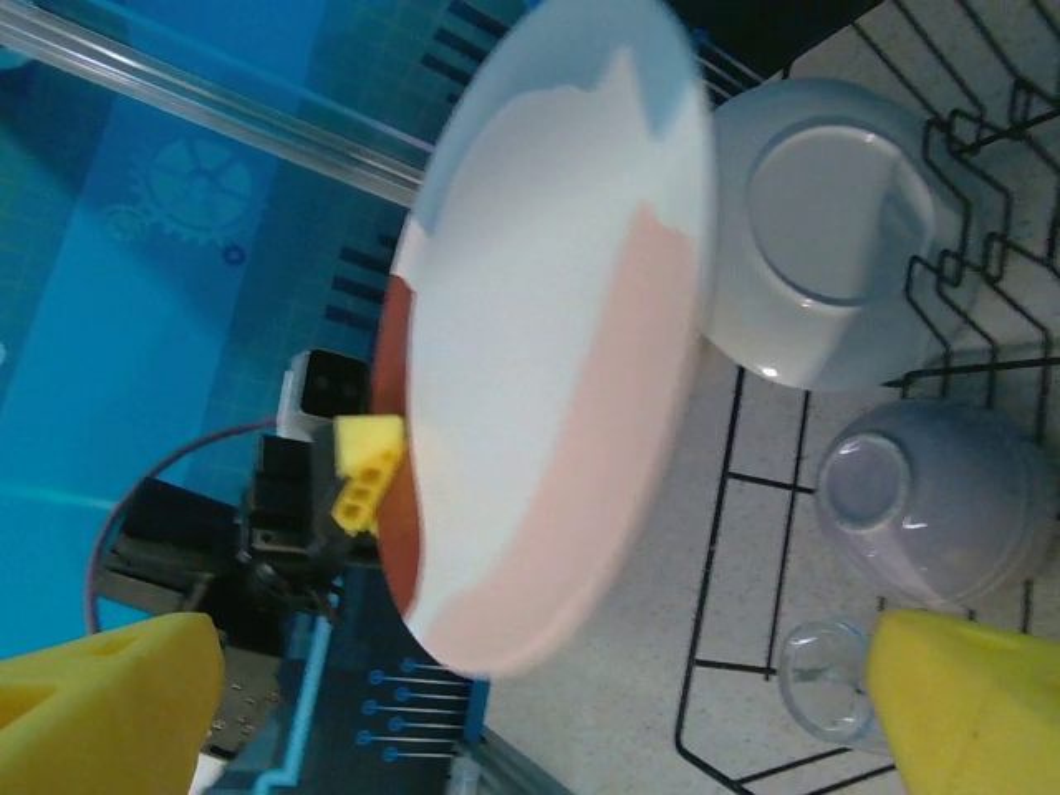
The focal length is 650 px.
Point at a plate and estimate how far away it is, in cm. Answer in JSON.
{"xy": [830, 197], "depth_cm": 37.7}
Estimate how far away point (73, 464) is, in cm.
71.3
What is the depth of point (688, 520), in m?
0.572
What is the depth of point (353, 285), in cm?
88.2
